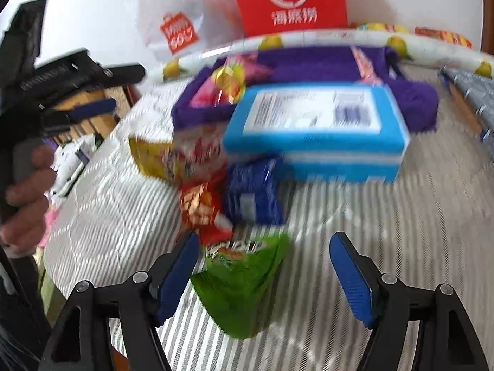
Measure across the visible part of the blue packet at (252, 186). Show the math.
Physical size ~ 5.4 cm
Endpoints: (252, 161), (254, 223)
Apparent size = sqrt((254 - 252)**2 + (223 - 161)**2) = 62 px
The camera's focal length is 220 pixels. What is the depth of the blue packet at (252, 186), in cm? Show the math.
Distance from the camera = focal length * physical size / apparent size = 220 * 5.4 / 62 = 19.2 cm
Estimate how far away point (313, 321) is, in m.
0.129
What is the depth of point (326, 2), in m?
0.313
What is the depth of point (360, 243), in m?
0.157
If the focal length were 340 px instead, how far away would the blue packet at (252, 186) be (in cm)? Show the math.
Distance from the camera = focal length * physical size / apparent size = 340 * 5.4 / 62 = 29.6 cm
